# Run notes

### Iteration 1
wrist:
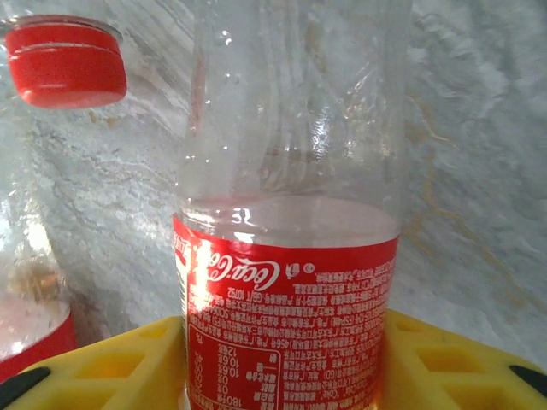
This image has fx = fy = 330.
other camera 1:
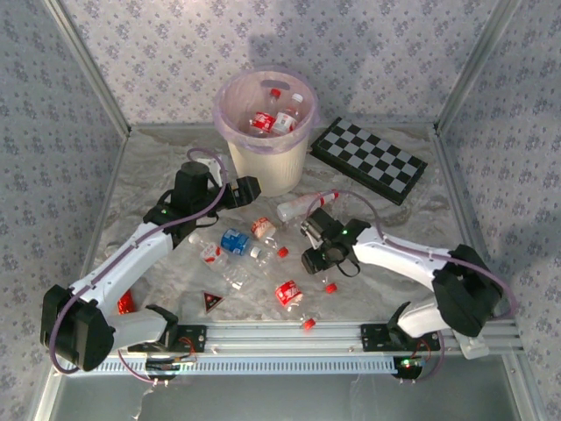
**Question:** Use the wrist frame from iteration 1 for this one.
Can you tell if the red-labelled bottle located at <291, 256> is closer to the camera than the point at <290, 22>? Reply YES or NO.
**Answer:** YES


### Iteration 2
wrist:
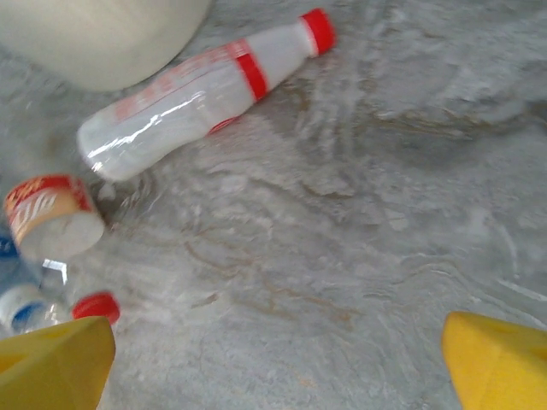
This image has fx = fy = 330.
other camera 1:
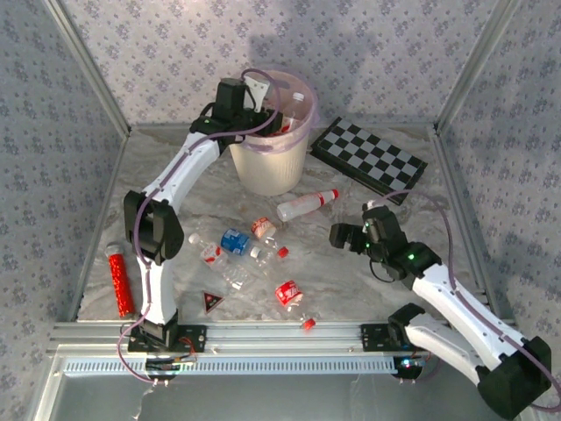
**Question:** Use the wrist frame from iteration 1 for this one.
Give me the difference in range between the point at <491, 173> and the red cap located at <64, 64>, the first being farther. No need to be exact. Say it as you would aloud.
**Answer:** thirty-three millimetres

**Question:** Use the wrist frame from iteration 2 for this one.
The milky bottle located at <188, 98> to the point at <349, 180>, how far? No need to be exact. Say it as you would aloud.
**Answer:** one hundred twenty-seven millimetres

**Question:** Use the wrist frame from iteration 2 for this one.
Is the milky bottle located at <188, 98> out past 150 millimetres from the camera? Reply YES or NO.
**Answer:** YES

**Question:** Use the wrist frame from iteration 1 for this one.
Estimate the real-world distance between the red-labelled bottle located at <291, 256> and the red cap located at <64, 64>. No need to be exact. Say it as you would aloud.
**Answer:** eighty-two millimetres

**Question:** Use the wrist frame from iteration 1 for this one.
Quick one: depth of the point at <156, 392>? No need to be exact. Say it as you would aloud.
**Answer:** sixty-five millimetres

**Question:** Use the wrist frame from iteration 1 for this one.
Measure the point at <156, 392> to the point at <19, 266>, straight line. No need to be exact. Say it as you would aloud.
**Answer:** one hundred twenty-five millimetres

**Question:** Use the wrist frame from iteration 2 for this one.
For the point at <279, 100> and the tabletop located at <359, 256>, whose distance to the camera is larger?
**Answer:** the point at <279, 100>

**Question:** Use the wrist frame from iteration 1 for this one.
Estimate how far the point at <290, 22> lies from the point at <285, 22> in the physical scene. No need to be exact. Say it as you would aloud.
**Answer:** two millimetres

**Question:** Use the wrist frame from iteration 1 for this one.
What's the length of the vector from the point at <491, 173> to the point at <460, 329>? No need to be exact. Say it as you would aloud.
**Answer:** sixty-three millimetres

